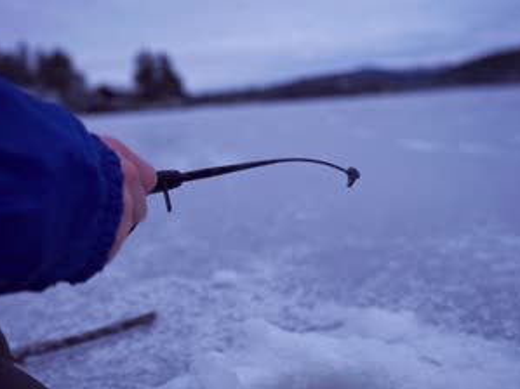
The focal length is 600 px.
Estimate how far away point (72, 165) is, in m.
0.446
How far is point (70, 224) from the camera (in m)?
0.450
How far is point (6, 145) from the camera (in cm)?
41.6
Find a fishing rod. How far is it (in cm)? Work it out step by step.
Pixel: (230, 169)
Endpoints: (155, 184), (353, 167)
Span in the image = √((353 − 155)² + (184 − 167)²) = 199 px
Physical span ≈ 20.0 cm
Depth = focal length × physical span ÷ span in the image = 600 × 20.0 ÷ 199 = 60.3 cm
